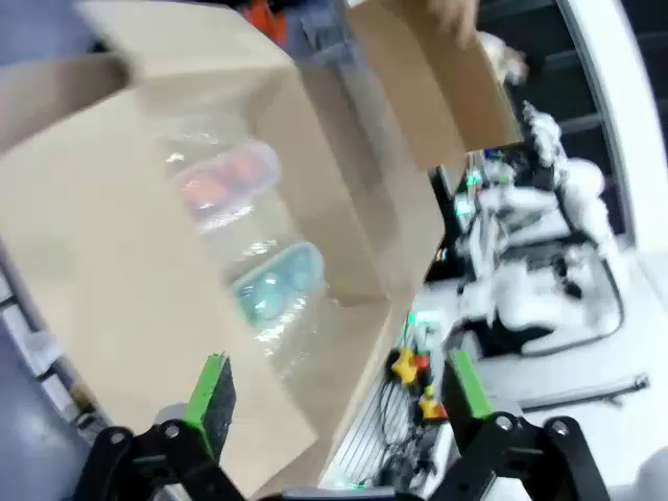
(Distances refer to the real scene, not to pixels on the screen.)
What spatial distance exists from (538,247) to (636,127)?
2172mm

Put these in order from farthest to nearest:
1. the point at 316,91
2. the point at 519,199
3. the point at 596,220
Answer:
1. the point at 519,199
2. the point at 596,220
3. the point at 316,91

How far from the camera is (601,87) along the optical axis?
133.68 inches

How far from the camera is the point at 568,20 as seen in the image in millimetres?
3250

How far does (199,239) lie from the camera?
271 millimetres

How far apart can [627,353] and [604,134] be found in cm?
275.3

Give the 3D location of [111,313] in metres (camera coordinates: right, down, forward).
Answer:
(-0.154, 0.040, 0.230)

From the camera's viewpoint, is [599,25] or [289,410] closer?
[289,410]

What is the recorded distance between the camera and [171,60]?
0.27 meters

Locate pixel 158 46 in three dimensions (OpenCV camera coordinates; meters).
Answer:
(-0.148, -0.177, 0.263)

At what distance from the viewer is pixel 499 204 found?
2.25m

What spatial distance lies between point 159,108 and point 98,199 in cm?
15.2

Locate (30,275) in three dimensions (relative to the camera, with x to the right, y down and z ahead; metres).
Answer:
(-0.201, 0.013, 0.195)

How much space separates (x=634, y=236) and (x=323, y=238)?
5310mm

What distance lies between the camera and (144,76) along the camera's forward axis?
0.800 ft

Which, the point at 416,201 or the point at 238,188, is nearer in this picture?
the point at 238,188

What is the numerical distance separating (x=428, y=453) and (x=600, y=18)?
4814 millimetres

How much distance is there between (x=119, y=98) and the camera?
0.736 ft

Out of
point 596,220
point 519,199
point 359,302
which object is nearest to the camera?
point 359,302

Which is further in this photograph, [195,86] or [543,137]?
[543,137]

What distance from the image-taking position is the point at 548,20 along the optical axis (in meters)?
3.43

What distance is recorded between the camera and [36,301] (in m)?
0.20

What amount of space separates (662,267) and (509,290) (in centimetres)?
422.6
